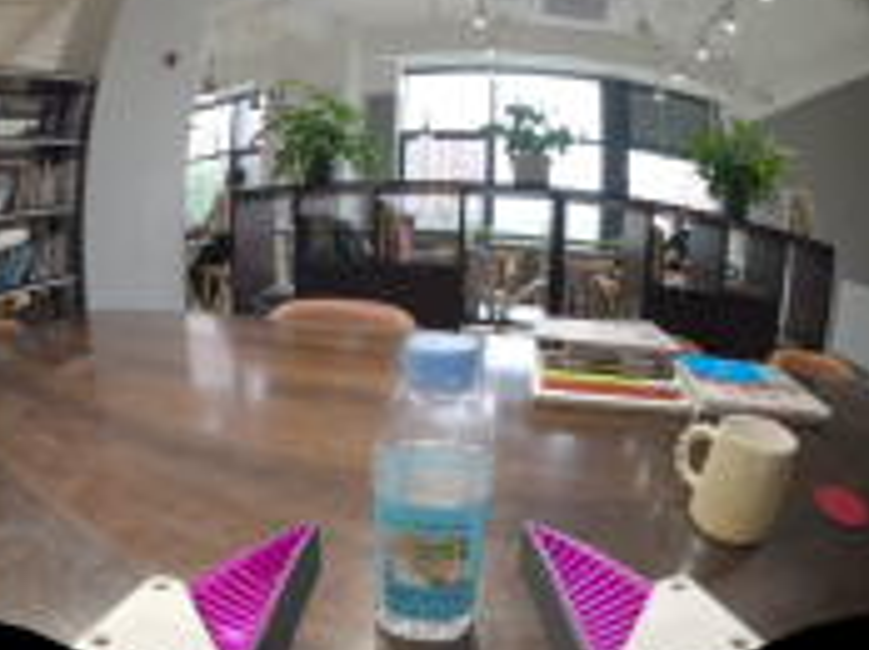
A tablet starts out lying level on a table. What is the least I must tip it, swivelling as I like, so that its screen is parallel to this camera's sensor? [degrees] 79
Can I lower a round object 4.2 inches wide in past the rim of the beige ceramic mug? No
